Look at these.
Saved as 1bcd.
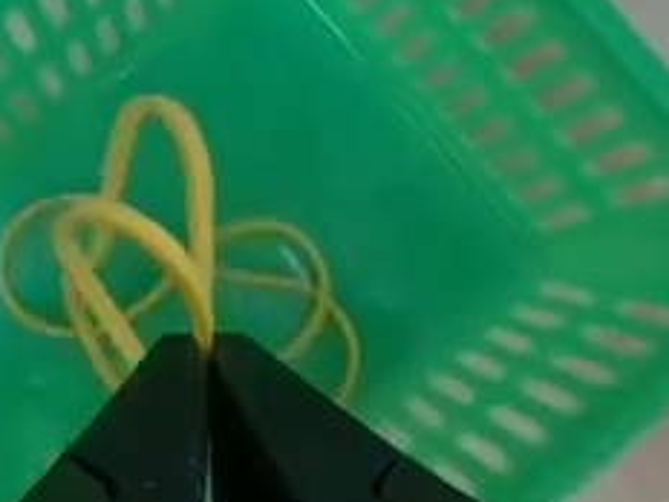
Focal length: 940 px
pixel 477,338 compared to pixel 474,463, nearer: Pixel 474,463
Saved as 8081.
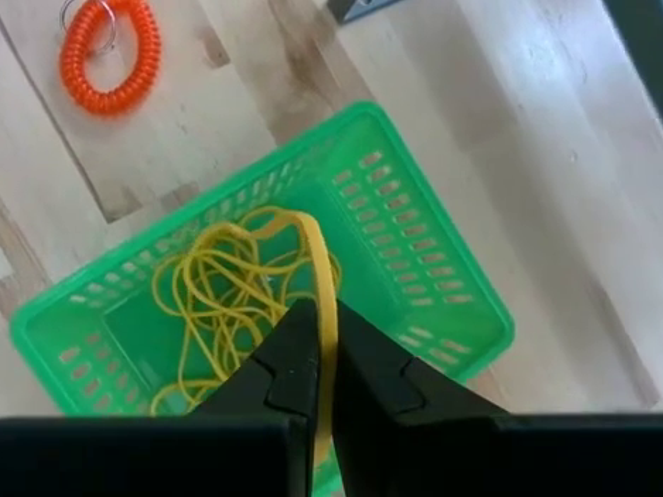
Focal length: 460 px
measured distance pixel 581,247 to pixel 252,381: 27.3 cm
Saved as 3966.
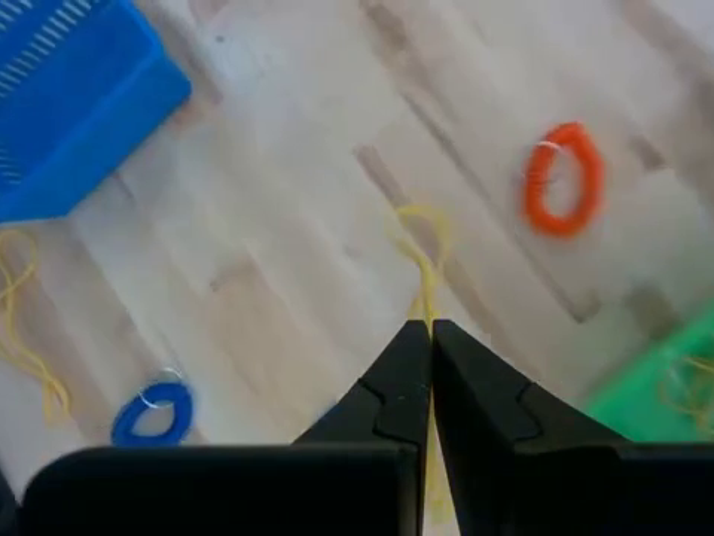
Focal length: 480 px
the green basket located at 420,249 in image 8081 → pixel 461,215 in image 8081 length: 7.3 cm
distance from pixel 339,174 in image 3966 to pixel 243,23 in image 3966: 11.8 cm
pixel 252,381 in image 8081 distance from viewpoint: 6.7 cm
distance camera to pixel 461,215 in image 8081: 26.6 cm
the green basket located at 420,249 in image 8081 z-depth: 20.3 cm
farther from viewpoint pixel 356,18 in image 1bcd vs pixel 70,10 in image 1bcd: Pixel 356,18 in image 1bcd
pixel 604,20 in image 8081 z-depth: 30.4 cm
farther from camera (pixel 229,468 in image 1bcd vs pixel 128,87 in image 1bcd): Pixel 128,87 in image 1bcd
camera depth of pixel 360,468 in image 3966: 3.4 cm
